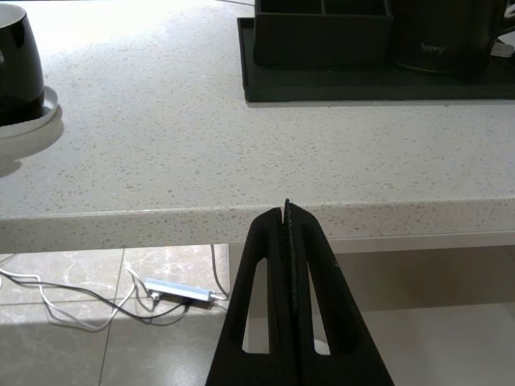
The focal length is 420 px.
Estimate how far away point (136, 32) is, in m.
0.622
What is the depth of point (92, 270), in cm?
133.5
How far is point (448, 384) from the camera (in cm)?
58.9
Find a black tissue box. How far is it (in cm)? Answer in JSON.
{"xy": [315, 33], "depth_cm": 48.7}
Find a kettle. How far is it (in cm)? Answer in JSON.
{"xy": [446, 31], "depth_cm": 47.1}
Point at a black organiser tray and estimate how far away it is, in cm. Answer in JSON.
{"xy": [513, 80], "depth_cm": 48.6}
